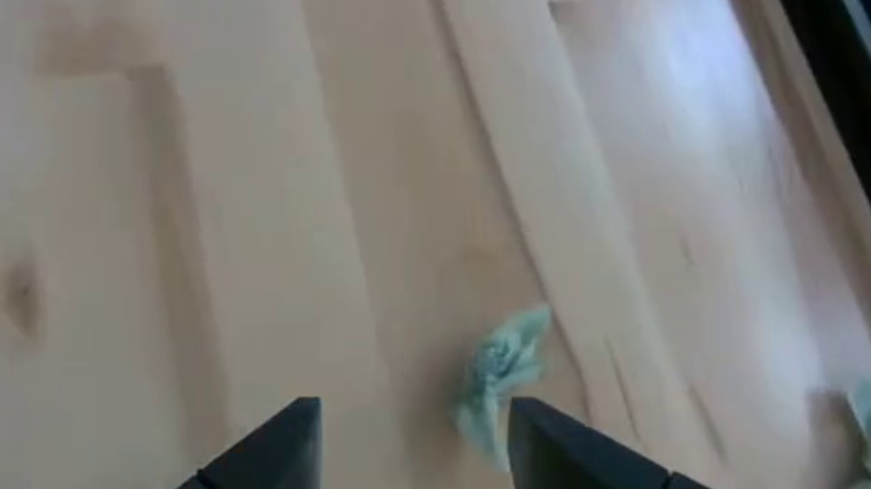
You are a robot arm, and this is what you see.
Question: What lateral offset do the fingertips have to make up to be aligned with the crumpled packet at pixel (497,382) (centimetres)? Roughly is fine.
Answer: Right by 2 centimetres

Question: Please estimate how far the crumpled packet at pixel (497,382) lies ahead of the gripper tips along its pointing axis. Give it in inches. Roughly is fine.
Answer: 2 inches

